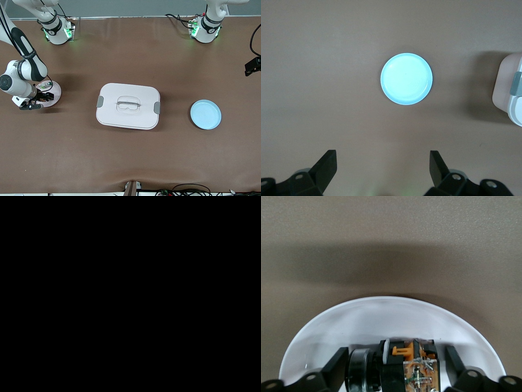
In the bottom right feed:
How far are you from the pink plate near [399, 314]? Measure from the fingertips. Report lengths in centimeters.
4.9 cm
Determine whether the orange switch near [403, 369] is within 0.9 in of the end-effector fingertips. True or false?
false
